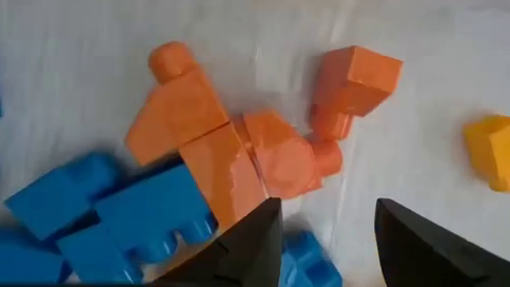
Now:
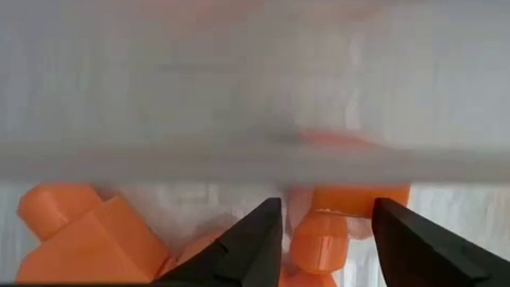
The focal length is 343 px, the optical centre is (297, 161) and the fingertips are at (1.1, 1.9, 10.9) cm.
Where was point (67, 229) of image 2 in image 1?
[178, 79]
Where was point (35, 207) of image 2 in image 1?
[160, 59]
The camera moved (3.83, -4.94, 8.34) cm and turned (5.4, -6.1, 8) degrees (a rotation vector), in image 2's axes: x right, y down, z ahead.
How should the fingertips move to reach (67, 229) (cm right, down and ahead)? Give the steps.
Match in image 1: (178, 79)
Lens distortion: small
With the camera's turn undone = (178, 79) rotated by (-5.4, 6.1, -8) degrees = (212, 128)
Parallax in x = 212 - 67 = 145 px
Pixels from centre = 212 - 297 = -85 px
Depth = (focal length * move right - pixels from centre * move ahead) / parallax = (343 * 3.83 - (-85) * 8.34) / 145 = (1313.69 - (-708.9)) / 145 = 2022.59 / 145 = 13.9 cm
Right of the camera = (x - centre x) * depth / focal length = (67 - 297) * 13.9 / 343 = -9.3 cm
Down from the camera = (y - centre y) * depth / focal length = (229 - 161) * 13.9 / 343 = 2.8 cm
From the fingertips = (right, down, depth) - fingertips = (-9.3, 2.8, 13.9) - (1.1, 1.9, 10.9) = (-10.4, 0.9, 3.0) cm
Would closing now pinch that exact spot? no
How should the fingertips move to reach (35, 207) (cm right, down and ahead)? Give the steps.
Match in image 1: (160, 59)
Lens distortion: small
With the camera's turn undone = (160, 59) rotated by (-5.4, 6.1, -8) degrees = (193, 113)
Parallax in x = 193 - 35 = 158 px
Pixels from centre = 193 - 297 = -104 px
Depth = (focal length * move right - pixels from centre * move ahead) / parallax = (343 * 3.83 - (-104) * 8.34) / 158 = (1313.69 - (-867.36)) / 158 = 2181.05 / 158 = 13.8 cm
Right of the camera: about -10.7 cm
Down from the camera: about 1.9 cm
From the fingertips = (right, down, depth) - fingertips = (-10.7, 1.9, 13.8) - (1.1, 1.9, 10.9) = (-11.8, 0.0, 2.9) cm
Would closing now pinch that exact spot? no
